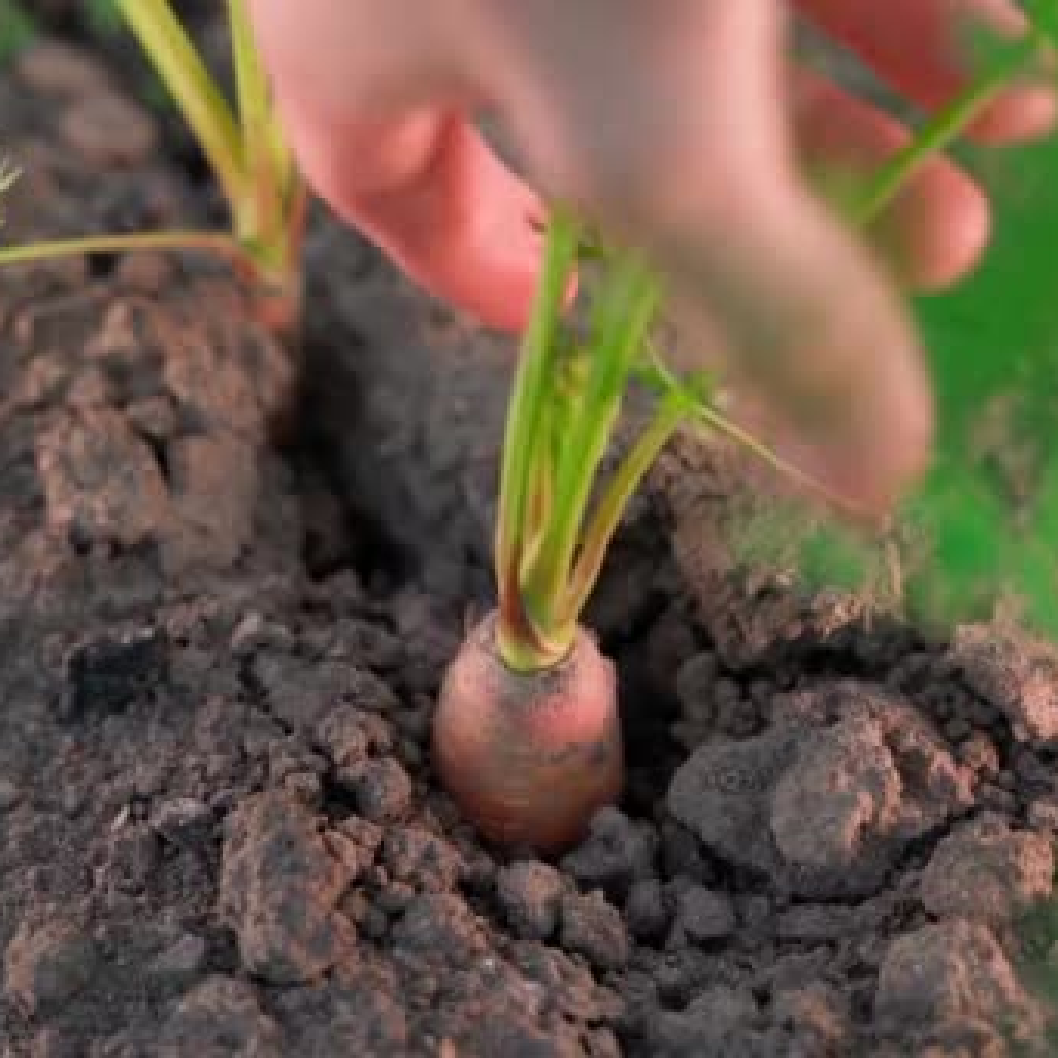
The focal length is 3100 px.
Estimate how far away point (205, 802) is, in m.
0.506
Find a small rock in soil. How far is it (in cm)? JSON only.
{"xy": [283, 892], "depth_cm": 48.2}
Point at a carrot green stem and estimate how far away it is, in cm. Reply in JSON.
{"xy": [527, 453], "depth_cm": 47.6}
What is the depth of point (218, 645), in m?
0.535
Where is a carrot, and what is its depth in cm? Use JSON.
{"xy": [527, 740], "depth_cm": 50.3}
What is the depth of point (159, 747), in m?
0.520
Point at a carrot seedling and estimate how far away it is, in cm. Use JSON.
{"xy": [573, 515], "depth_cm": 48.4}
